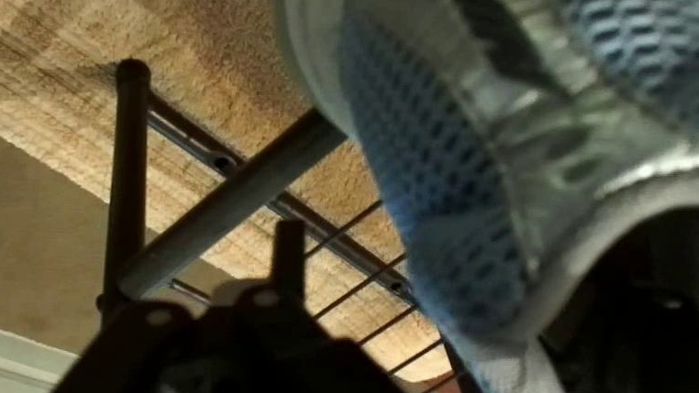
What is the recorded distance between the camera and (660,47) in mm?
103

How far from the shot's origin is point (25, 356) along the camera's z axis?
1598 millimetres

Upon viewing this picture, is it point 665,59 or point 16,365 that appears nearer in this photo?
point 665,59

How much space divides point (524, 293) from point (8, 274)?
1.587 m

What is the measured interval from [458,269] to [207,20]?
249 mm

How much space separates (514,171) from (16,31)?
0.923 ft

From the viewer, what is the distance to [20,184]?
1306mm

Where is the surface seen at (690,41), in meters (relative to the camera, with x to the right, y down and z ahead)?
(0.050, -0.023, 0.104)

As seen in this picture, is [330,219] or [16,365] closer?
[330,219]

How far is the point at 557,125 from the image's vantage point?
0.326ft

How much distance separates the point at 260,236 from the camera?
411mm

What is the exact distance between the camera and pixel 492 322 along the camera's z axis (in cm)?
10.2

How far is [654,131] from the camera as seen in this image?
9.6 centimetres

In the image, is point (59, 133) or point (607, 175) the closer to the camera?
point (607, 175)

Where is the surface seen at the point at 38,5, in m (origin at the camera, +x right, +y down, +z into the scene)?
(-0.143, -0.088, 0.298)

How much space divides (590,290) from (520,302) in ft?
0.153

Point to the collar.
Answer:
(658, 202)

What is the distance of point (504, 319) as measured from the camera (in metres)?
0.101
